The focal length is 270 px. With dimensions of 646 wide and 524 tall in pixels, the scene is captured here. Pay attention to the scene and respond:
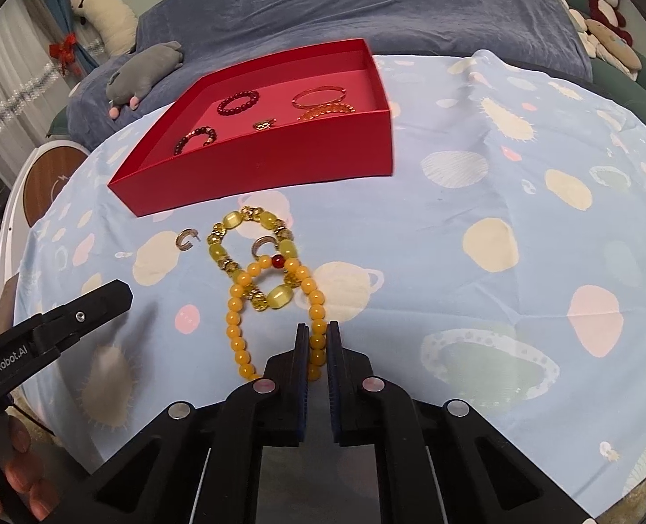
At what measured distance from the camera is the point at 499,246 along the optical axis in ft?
0.42

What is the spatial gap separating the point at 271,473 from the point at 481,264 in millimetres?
146

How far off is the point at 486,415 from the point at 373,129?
161 millimetres

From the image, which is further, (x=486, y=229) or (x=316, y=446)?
(x=486, y=229)

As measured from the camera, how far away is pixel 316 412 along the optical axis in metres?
0.11

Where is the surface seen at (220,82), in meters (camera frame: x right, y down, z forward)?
(-0.147, -0.264, 0.317)

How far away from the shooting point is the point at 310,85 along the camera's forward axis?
29.8 cm

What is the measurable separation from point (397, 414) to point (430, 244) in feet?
0.33

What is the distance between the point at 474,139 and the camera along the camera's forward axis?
0.17 meters

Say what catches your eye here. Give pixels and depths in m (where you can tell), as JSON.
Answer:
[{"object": "red box", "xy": [271, 161], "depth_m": 0.172}, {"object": "orange bead bracelet", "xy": [232, 318]}, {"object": "chunky yellow bracelet", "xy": [217, 251]}]

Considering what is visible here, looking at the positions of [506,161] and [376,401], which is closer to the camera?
[376,401]

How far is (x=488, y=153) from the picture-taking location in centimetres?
16.1

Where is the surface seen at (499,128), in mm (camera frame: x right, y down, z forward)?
(152, -115, 179)

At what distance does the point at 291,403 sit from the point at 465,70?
379 mm

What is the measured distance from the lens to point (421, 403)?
0.07m

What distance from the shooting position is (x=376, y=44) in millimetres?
633

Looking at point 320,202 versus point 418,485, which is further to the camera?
point 320,202

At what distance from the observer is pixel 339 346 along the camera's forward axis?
0.10 metres
